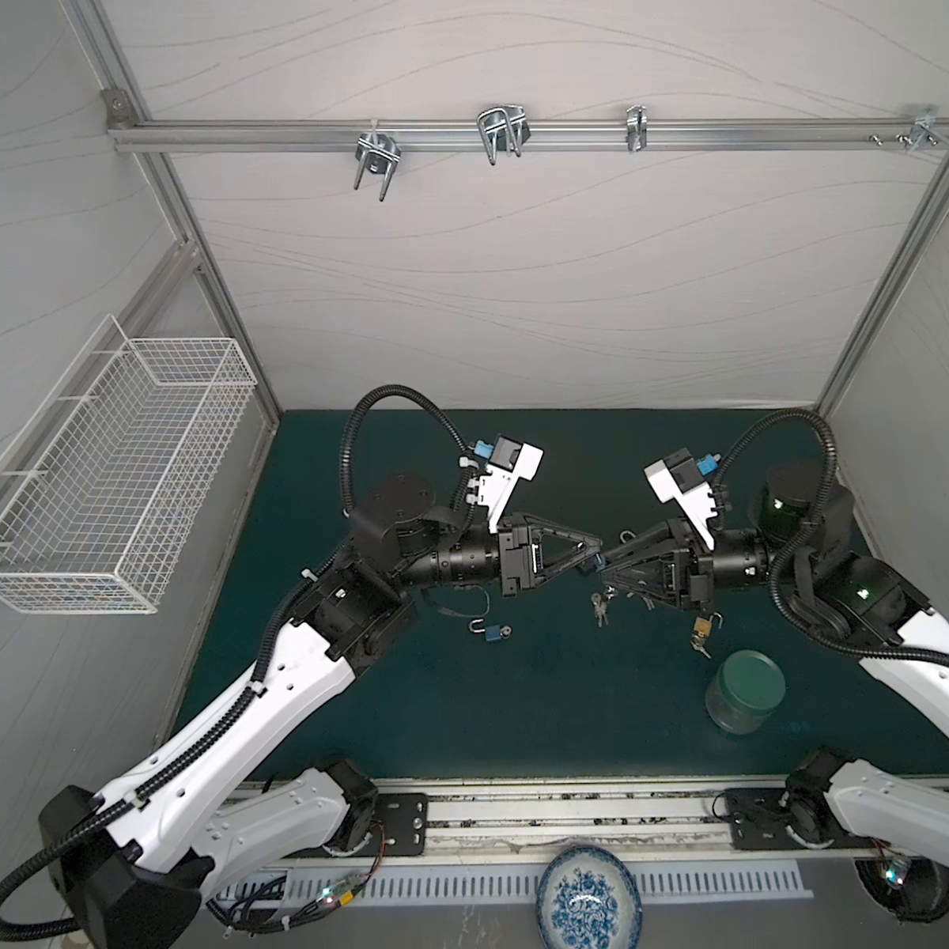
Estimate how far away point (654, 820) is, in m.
0.768
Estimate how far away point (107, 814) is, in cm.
39.1
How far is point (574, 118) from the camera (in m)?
0.820
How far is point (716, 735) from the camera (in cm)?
83.5
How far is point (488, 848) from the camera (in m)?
0.742
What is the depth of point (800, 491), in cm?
50.0
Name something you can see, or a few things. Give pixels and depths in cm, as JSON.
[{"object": "white vented cable duct", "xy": [372, 884], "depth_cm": 71.3}, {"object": "metal bolt clamp", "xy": [924, 129], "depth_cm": 78.4}, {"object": "blue padlock", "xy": [493, 633], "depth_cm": 91.7}, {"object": "brass padlock with keys", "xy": [702, 629], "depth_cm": 92.6}, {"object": "white wire basket", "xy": [96, 504], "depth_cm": 69.7}, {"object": "green lidded jar", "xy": [748, 686], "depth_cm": 76.7}]
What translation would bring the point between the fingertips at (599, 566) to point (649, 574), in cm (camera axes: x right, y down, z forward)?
5.4, 1.0, 1.3
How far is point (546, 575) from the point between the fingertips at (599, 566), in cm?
6.6
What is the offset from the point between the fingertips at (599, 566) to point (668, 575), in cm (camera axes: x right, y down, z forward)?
6.4, 0.3, -2.9
